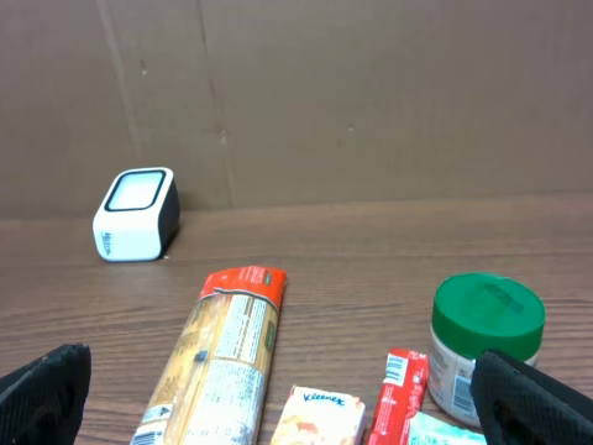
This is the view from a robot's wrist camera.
I'm aiming for the barcode at (461, 402): left or right from here? Tell me briefly. -> Going by the photo, right.
I'm aiming for the red stick pack: left or right from here? Tell me briefly. -> Going by the photo, right.
I'm aiming for the green-lidded jar: left or right from here? Tell me briefly. -> Going by the photo, right.
Given the gripper's current pointing direction, how far ahead of the fingertips is the barcode at (461, 402)? Use centimetres. Tell me briefly. -> 11.8cm more.
What's the approach distance from the fingertips to the green-lidded jar? Use centimetres. Tell me briefly. -> 13.6cm from the fingertips.
